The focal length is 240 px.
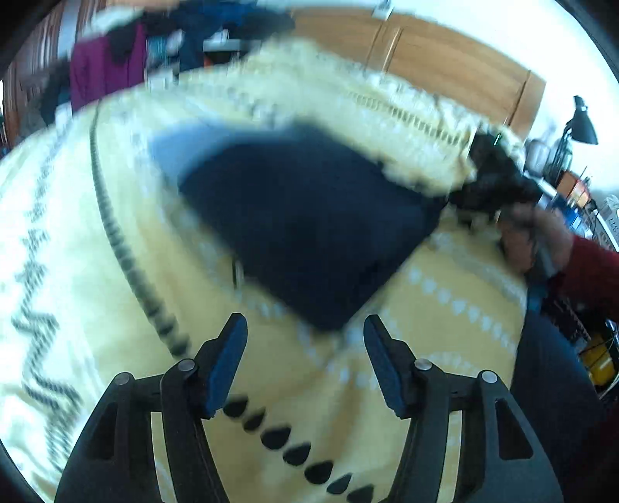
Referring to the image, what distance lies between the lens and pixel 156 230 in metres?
0.197

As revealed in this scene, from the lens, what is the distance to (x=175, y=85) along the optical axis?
2.209 ft

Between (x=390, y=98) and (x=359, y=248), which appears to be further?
(x=390, y=98)

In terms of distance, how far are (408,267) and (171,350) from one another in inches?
8.96

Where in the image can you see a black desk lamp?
(580, 128)

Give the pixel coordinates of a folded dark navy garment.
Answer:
(310, 217)

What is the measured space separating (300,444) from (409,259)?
205 mm

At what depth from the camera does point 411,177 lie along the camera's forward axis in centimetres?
37.3

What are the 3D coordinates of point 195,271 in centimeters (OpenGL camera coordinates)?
(-9.3, -1.2, -17.8)

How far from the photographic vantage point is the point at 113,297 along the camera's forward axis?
142mm

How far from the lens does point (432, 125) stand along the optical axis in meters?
0.546

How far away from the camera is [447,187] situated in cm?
38.6

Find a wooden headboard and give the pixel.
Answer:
[445,66]

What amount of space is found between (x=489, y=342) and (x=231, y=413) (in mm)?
252

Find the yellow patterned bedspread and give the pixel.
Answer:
(97, 271)

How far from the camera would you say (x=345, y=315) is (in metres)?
0.174

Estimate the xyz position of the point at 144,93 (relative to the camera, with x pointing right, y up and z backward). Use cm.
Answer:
(-67.2, 67.3, -60.3)

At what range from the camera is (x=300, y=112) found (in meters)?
0.501

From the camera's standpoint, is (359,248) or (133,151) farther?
(133,151)

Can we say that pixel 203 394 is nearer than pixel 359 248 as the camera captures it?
Yes

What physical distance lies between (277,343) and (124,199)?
248 millimetres
